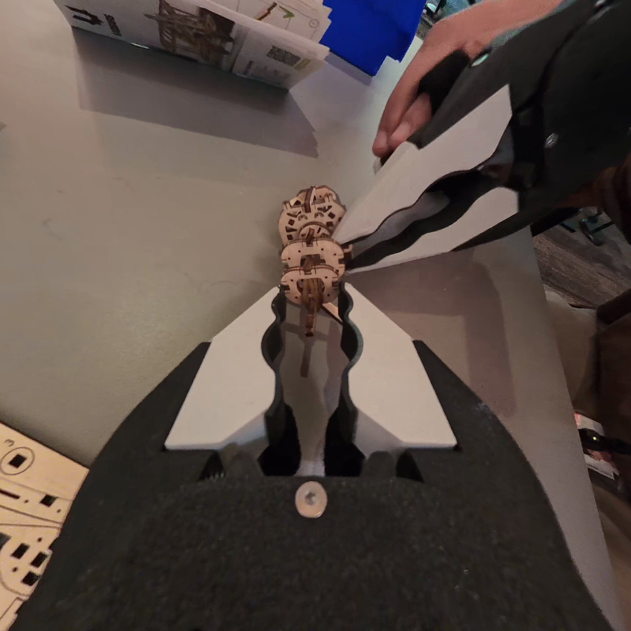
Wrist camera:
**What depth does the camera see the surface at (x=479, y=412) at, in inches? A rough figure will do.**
3 in.

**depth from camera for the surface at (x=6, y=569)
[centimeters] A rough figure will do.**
9 cm.

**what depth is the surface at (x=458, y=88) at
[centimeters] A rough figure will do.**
11 cm.

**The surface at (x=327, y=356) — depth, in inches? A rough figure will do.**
7 in.

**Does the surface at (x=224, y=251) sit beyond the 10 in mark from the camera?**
No.

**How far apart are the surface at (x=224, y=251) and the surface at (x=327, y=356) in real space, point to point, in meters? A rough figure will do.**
0.09 m.

